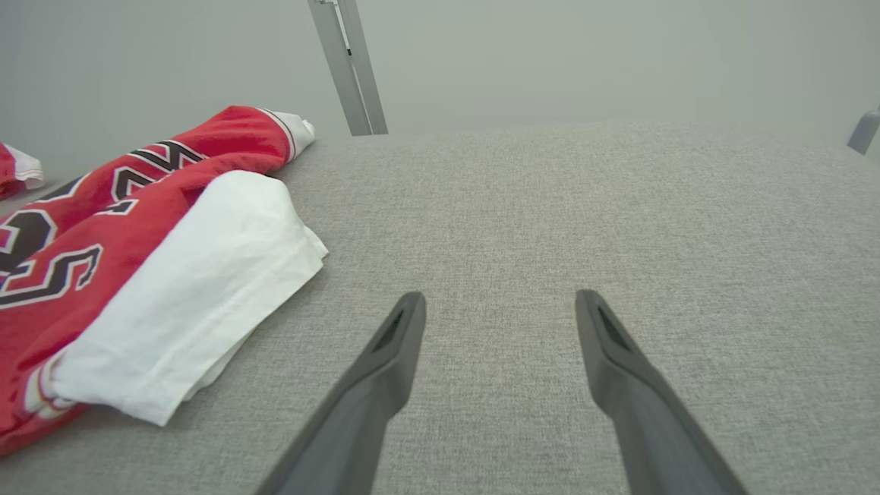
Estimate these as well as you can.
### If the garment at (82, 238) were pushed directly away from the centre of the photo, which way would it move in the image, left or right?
left

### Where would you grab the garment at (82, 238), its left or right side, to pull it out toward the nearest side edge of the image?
left

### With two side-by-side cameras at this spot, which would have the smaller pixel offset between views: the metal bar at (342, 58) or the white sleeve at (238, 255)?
the metal bar

